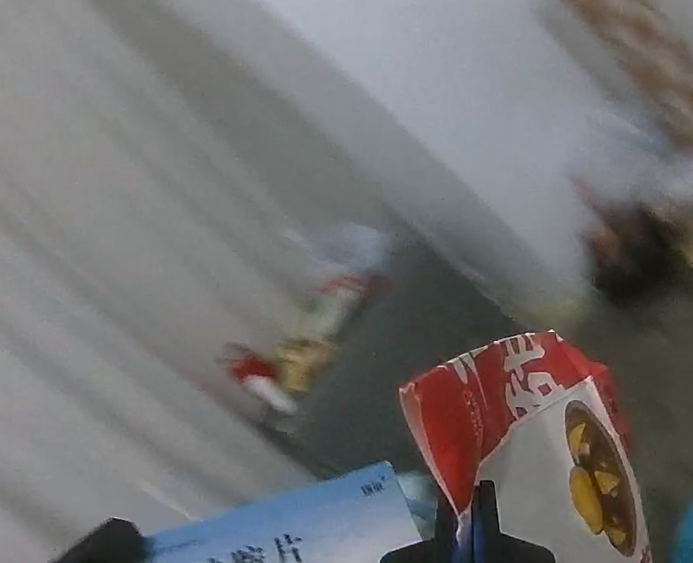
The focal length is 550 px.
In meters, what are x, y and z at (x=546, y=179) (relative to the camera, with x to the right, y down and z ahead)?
(0.488, -0.268, 1.288)

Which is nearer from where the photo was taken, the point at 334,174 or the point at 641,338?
the point at 641,338

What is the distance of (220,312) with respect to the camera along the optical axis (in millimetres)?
1421

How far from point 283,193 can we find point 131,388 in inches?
25.77

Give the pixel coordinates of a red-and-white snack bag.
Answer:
(556, 495)

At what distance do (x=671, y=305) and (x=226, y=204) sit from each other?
1125mm

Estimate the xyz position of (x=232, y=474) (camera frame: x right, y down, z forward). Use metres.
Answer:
(-0.300, 0.467, 1.285)

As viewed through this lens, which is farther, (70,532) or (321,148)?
(321,148)

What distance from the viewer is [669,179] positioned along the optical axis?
109.6 cm

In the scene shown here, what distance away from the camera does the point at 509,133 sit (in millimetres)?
1272

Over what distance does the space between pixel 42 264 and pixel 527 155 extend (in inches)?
48.63

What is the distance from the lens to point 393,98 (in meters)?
1.19

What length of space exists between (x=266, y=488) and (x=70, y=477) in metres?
0.51

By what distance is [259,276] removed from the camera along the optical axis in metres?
1.47

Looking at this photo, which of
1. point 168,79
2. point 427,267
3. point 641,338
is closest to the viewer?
point 641,338

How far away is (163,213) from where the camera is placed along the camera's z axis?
138.3 cm

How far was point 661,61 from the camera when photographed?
0.99 meters

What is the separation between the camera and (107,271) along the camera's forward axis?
1.30 metres
